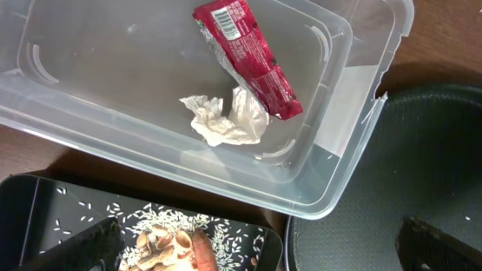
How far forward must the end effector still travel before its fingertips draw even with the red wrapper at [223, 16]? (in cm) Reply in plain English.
Along where the gripper points, the separation between its tips and the red wrapper is 22 centimeters.
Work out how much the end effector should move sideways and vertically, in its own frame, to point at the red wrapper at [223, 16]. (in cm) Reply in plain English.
Aligning the claw with the red wrapper at [223, 16] in the gripper's frame takes 4 centimeters left and 5 centimeters up.
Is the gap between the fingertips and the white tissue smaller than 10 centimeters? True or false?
false
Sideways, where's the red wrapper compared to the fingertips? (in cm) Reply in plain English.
Centering the tool tip on the red wrapper calls for a sideways translation of 4 centimeters left.
